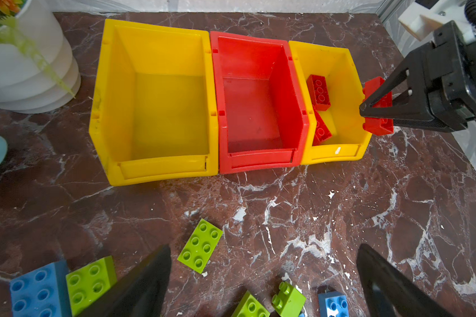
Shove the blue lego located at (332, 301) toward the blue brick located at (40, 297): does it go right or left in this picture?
left
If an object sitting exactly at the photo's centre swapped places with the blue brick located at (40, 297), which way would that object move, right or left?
left
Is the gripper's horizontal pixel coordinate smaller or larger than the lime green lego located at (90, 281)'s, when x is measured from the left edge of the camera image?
larger
